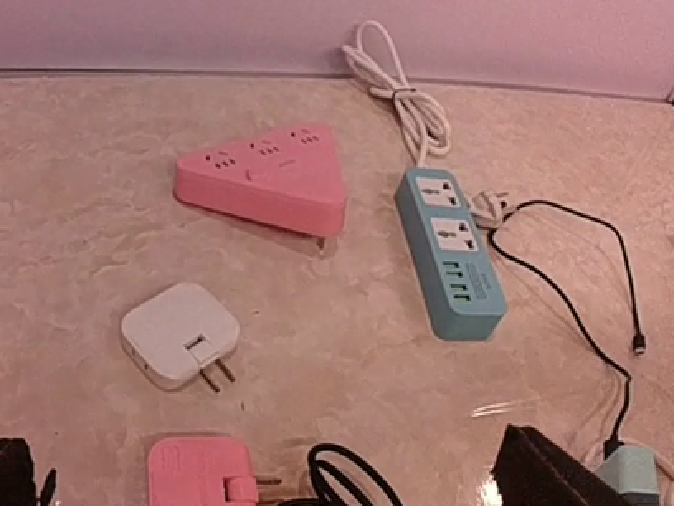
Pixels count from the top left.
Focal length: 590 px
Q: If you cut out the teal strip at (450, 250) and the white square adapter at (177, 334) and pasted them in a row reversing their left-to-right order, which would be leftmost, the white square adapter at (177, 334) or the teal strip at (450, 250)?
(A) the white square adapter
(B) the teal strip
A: B
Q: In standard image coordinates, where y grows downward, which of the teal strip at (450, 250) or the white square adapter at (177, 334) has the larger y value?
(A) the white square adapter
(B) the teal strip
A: A
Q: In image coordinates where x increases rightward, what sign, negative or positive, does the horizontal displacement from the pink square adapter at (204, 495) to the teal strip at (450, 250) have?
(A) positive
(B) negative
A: A
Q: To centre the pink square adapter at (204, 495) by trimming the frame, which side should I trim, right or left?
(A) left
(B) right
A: B
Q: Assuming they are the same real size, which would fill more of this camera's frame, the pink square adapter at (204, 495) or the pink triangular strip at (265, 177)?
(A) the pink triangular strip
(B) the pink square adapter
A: B
